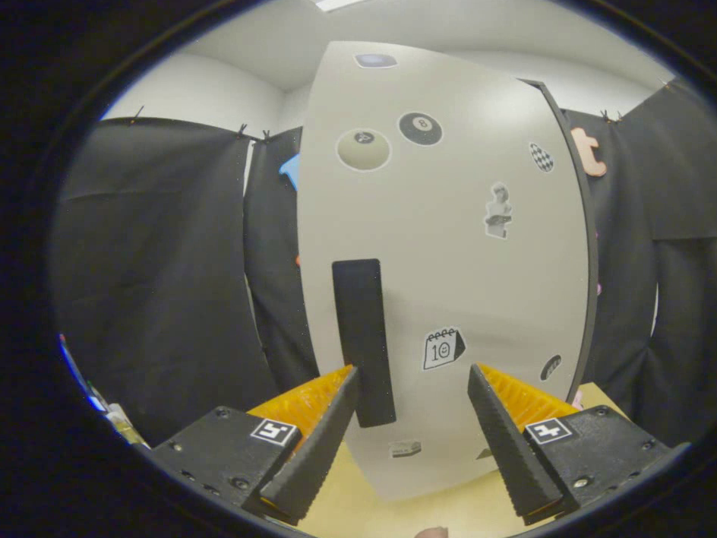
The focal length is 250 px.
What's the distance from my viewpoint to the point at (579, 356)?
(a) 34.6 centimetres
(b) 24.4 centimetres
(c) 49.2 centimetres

b

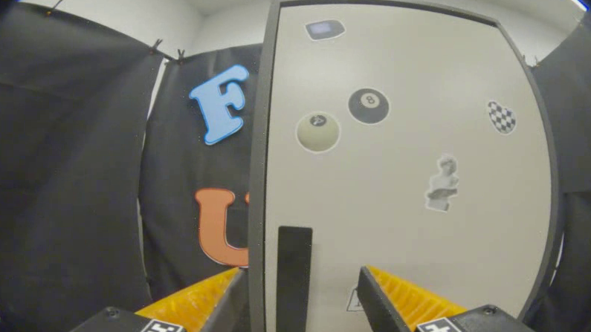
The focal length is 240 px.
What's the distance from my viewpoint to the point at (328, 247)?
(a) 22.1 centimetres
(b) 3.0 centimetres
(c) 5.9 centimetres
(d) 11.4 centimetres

a

